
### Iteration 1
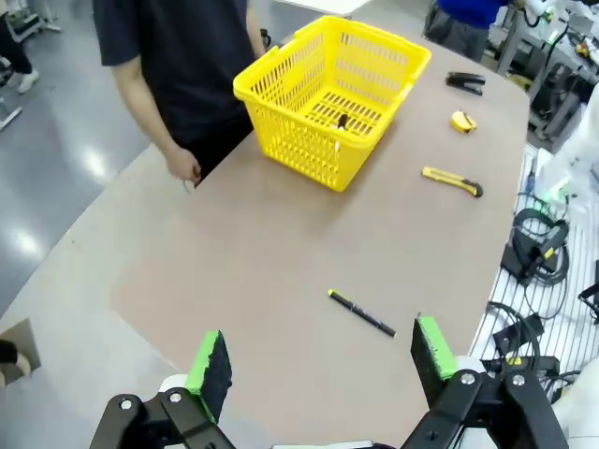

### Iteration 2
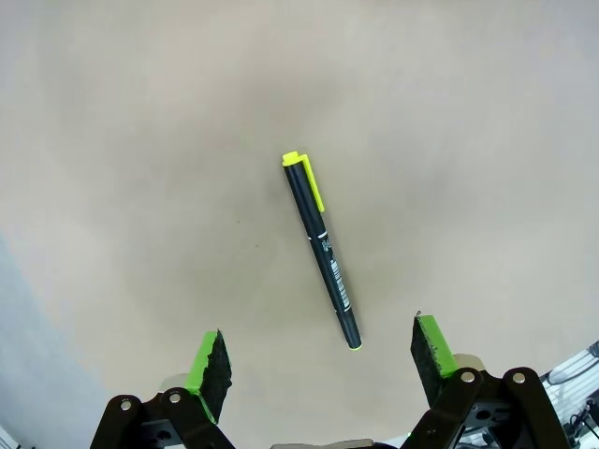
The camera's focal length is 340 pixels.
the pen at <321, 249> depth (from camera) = 18.9 centimeters
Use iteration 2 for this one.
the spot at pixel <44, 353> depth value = 24.5 centimeters
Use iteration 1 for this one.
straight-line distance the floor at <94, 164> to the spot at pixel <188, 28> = 157.6 centimeters
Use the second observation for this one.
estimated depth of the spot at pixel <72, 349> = 23.9 centimeters
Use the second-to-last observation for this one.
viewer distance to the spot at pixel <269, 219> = 62.1 centimeters
